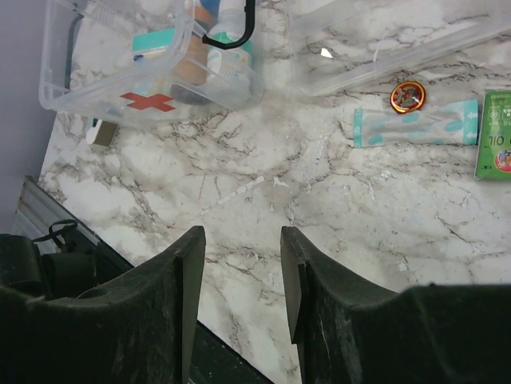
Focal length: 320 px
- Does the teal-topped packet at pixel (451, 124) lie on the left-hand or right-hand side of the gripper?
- Right.
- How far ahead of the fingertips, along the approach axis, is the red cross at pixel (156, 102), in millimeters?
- 199 mm.
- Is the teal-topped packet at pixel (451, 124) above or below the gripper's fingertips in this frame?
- Above.
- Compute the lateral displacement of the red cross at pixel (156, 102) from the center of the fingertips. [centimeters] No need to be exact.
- Left 9 cm.
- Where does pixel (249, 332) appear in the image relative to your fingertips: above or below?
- Below.
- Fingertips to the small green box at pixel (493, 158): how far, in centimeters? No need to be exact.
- 17 cm.
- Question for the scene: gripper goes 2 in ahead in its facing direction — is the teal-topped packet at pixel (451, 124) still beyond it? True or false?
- True.
